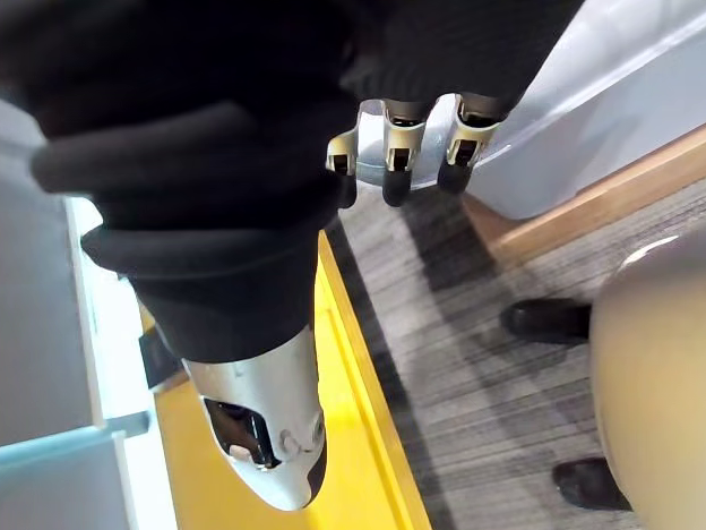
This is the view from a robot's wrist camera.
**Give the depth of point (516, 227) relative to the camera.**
about 413 mm

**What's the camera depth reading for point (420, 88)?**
about 86 mm

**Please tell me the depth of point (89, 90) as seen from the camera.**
about 44 mm

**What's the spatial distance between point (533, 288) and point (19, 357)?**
about 1082 mm

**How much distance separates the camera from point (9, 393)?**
about 701 mm

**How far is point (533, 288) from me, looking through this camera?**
about 574 mm

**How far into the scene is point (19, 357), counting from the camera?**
about 746 mm

